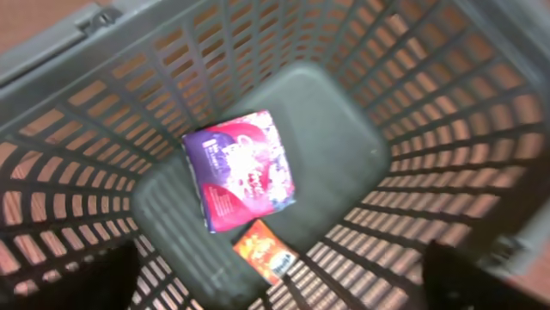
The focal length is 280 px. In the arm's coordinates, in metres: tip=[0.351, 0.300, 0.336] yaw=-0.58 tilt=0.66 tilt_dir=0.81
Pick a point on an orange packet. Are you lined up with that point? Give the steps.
Orange packet: at (260, 248)
Spot straight below the gripper: (244, 221)
Offset right in the picture ~ 0.023 m
Offset up in the picture ~ -0.035 m
Picture right, in the arm's axes = (cos(yaw), sin(yaw)) = (cos(-0.58), sin(-0.58)) = (0.836, -0.548)
Picture up, in the arm's axes = (-sin(yaw), cos(yaw)) = (0.548, 0.836)
Move = offset right * picture right + offset up * picture up = 0.023 * (0.836, -0.548) + (-0.035) * (0.548, 0.836) = (0.000, -0.042) m
Target = tip + move = (0.351, 0.300) + (0.000, -0.042) = (0.351, 0.258) m
Distance to move = sqrt(0.000**2 + (-0.042)**2) = 0.042 m
Lined up (within 0.02 m)? 0.042 >= 0.02, so no
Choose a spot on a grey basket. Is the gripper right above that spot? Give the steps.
Grey basket: at (136, 73)
Spot straight below the gripper: (244, 221)
Offset right in the picture ~ -0.097 m
Offset up in the picture ~ 0.121 m
Picture right, in the arm's axes = (cos(yaw), sin(yaw)) = (cos(-0.58), sin(-0.58)) = (0.836, -0.548)
Picture up, in the arm's axes = (-sin(yaw), cos(yaw)) = (0.548, 0.836)
Move = offset right * picture right + offset up * picture up = -0.097 * (0.836, -0.548) + 0.121 * (0.548, 0.836) = (-0.015, 0.154) m
Target = tip + move = (0.351, 0.300) + (-0.015, 0.154) = (0.336, 0.454) m
Distance to move = sqrt((-0.015)**2 + 0.154**2) = 0.155 m
Lined up (within 0.02 m)? 0.155 >= 0.02, so no
